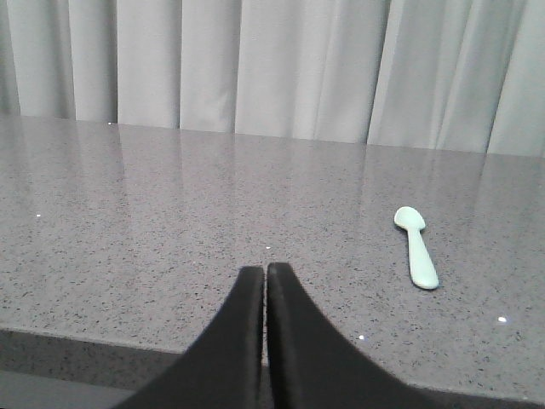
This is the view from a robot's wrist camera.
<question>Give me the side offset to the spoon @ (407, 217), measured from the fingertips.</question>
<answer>168 mm right</answer>
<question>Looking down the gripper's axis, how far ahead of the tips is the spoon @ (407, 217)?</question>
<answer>324 mm</answer>
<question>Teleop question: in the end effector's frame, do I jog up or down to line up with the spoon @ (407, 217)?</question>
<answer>down</answer>
